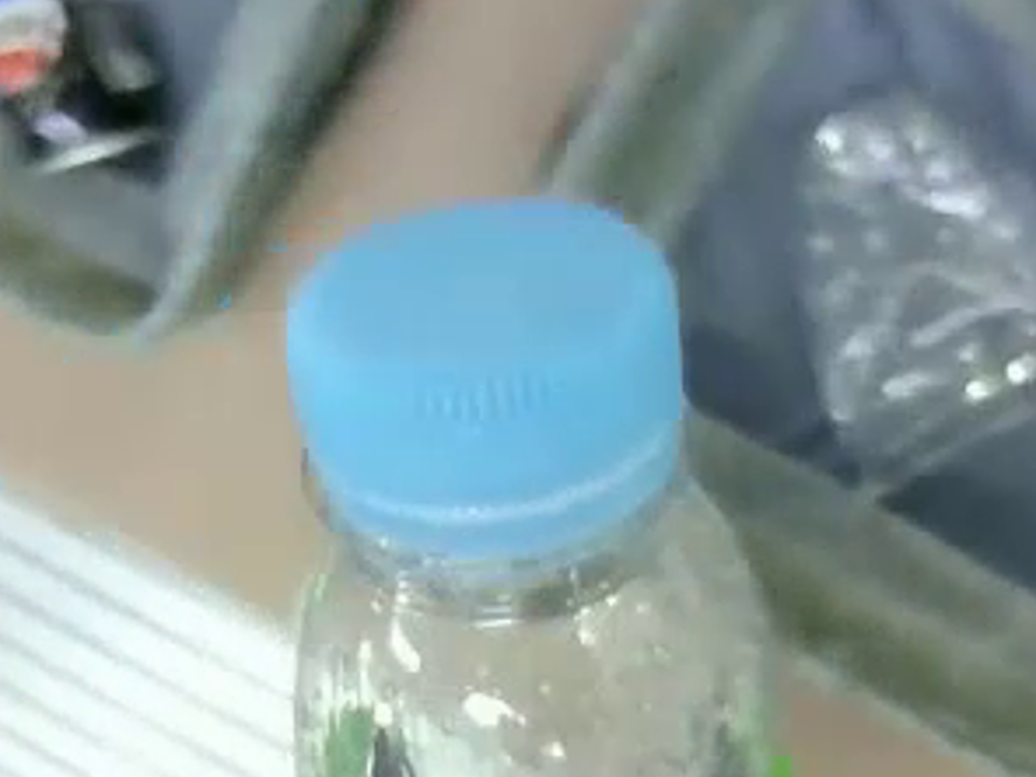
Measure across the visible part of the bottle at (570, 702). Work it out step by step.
Real size ~ 4.2 cm
Endpoints: (300, 709), (769, 697)
Apparent size = sqrt((769 - 300)**2 + (709 - 697)**2) = 469 px
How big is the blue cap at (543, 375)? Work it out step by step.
Real size ~ 2.9 cm
Endpoints: (294, 394), (681, 366)
Apparent size = sqrt((681 - 294)**2 + (394 - 366)**2) = 388 px
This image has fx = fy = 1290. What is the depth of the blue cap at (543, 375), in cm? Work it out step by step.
Distance = focal length * real size / apparent size = 1290 * 2.9 / 388 = 9.6 cm
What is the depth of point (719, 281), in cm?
41.5
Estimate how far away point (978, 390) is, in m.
0.404
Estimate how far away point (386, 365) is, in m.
0.092
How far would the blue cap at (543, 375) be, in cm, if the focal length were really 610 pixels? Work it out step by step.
Distance = focal length * real size / apparent size = 610 * 2.9 / 388 = 4.6 cm
